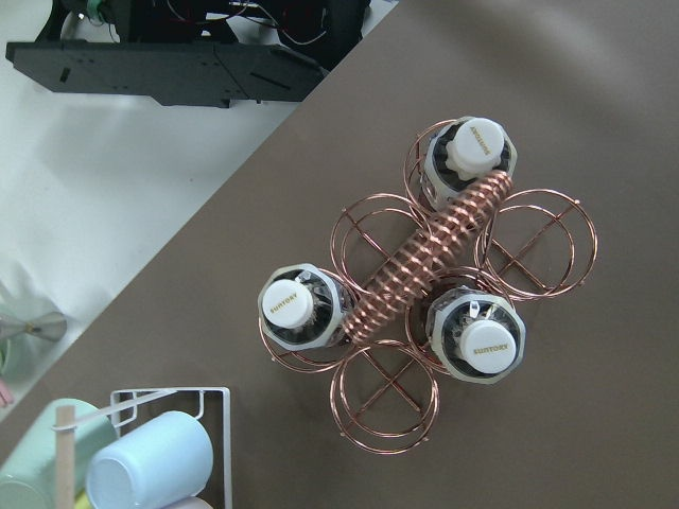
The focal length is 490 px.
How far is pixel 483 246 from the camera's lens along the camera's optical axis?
48.0 cm

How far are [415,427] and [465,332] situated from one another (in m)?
0.167

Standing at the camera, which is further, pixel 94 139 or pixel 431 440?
pixel 94 139

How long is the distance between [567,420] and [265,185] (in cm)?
37.0

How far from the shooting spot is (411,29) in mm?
525

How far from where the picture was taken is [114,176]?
1.243 meters

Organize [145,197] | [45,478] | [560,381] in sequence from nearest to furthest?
[45,478] → [560,381] → [145,197]

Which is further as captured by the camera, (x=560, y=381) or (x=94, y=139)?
(x=94, y=139)

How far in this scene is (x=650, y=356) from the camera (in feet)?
1.503

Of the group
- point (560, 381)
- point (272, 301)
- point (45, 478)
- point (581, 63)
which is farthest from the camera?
point (581, 63)

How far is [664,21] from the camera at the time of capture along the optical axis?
505 mm

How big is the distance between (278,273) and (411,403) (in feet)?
0.610

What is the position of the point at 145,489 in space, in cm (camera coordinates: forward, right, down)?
(36.3, -14.3, 17.1)

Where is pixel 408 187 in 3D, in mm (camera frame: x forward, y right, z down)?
(493, 69, -70)

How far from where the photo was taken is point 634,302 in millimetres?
466

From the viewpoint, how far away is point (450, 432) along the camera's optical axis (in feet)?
1.522

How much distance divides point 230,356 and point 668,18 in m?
0.566

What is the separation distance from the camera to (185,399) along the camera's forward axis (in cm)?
48.7

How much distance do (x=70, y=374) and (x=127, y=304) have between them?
0.091 metres

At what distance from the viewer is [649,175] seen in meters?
0.482

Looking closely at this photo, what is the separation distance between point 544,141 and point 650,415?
277mm

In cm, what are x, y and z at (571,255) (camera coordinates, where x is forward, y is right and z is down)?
(47.6, 22.3, -0.2)

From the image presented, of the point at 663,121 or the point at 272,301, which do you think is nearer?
the point at 272,301
